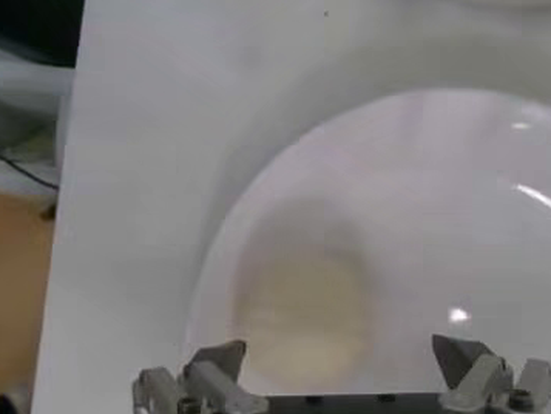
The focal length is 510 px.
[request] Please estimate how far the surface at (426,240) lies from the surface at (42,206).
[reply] Around 0.887 m
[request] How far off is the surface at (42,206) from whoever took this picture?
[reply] Around 1.017 m
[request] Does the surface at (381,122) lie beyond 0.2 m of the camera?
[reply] Yes
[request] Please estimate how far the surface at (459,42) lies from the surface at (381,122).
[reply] Around 0.083 m
